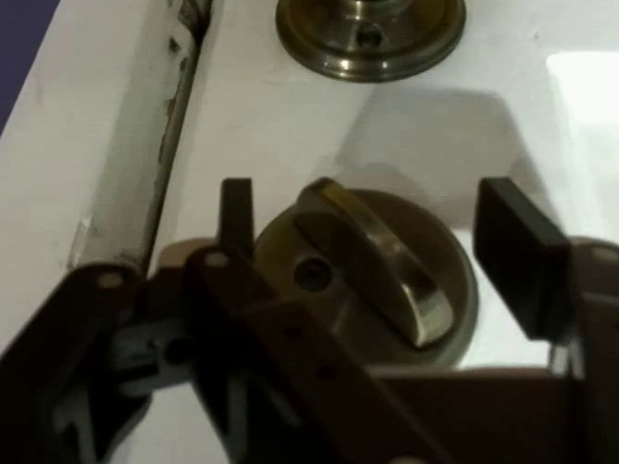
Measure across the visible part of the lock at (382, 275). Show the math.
Physical size ~ 5.5 cm
Opposite edges: (296, 201), (466, 348)
Size in the image = sqrt((466 - 296)**2 + (348 - 201)**2) = 225 px
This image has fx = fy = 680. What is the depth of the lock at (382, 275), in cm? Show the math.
Distance = focal length * physical size / size in the image = 680 * 5.5 / 225 = 16.6 cm
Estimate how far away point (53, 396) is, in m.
0.09
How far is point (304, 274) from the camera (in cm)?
17.6
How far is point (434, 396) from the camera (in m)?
0.09
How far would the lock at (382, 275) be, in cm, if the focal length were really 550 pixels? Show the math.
Distance = focal length * physical size / size in the image = 550 * 5.5 / 225 = 13.4 cm
